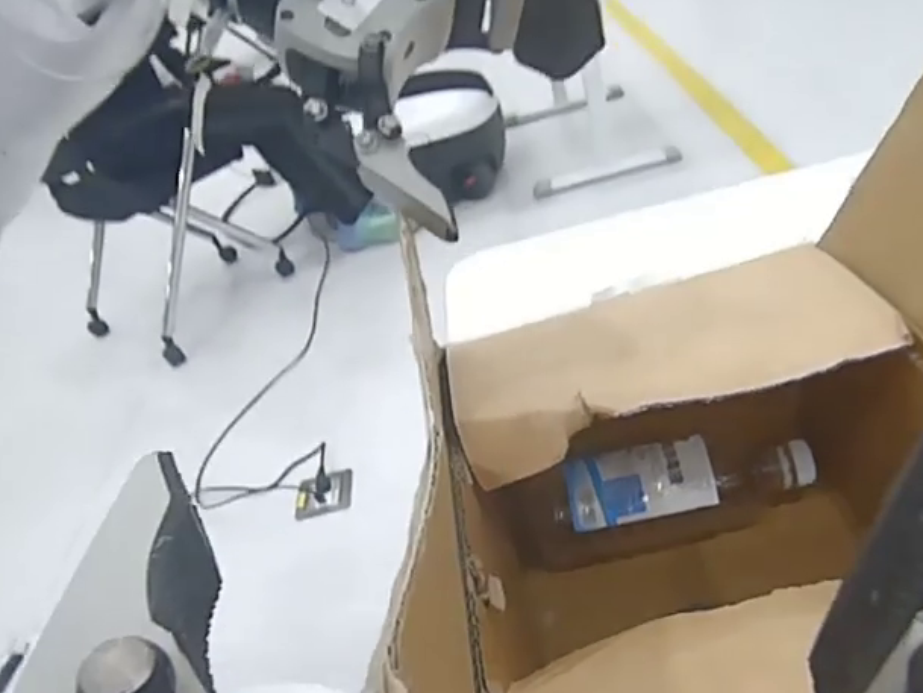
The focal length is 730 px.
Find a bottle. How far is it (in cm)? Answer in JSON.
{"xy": [620, 490], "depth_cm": 45.1}
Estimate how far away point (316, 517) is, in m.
1.461
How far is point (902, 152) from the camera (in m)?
0.366
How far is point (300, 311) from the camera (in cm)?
206.2
